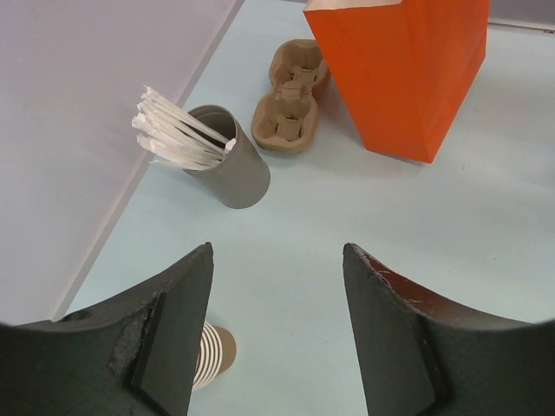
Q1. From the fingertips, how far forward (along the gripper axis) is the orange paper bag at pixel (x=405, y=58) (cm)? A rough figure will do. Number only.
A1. 25

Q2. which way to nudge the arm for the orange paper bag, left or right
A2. right

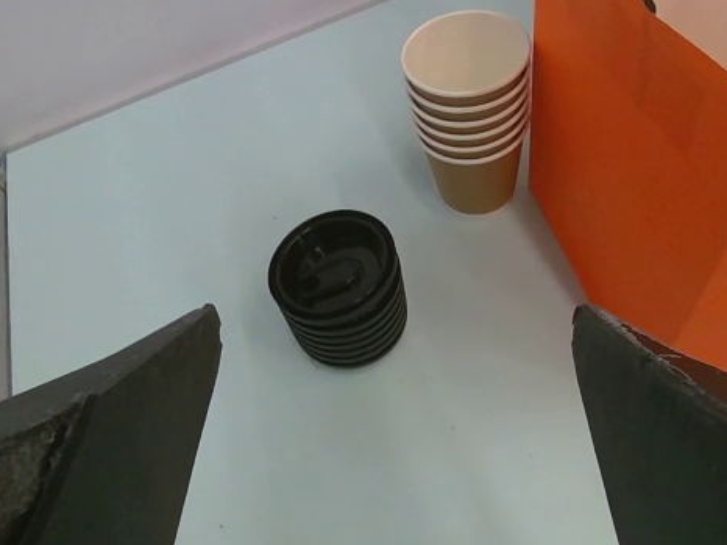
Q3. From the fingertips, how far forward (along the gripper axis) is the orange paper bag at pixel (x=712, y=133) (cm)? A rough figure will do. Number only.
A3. 11

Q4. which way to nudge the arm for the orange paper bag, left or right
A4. right

